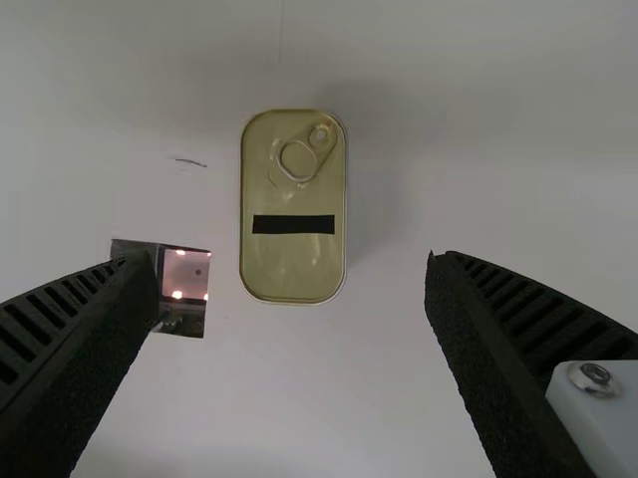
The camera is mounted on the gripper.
- Estimate, in the real 3D scene, the distance from the tin located at column 294, row 204 to the spot at pixel column 143, row 454. A rough figure will do.
- Straight line: 209 mm.
- Estimate, in the real 3D scene, the distance from the spot at pixel column 593, row 200 to the spot at pixel column 495, row 434. A rough figure will do.
- Straight line: 217 mm.
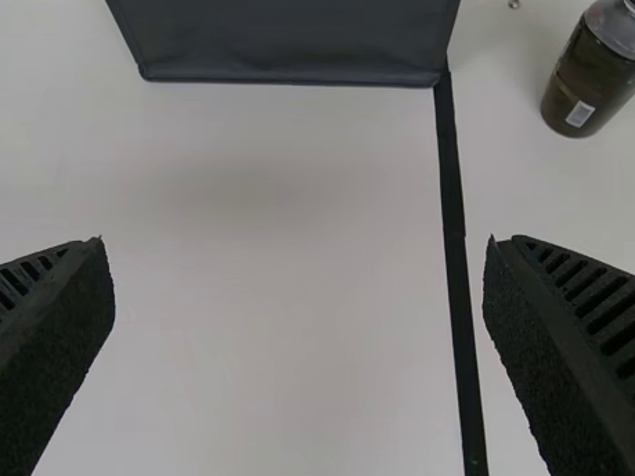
- Estimate, in the real 3D scene, the distance from the black strip located at column 454, row 233 to the dark bottle located at column 613, row 50. A rough figure will do.
- Straight line: 187 mm.
- Estimate, in the real 3D scene, the distance from the spot at pixel column 187, row 458 to the spot at pixel column 195, row 343. A rough figure will do.
- Straight line: 84 mm.
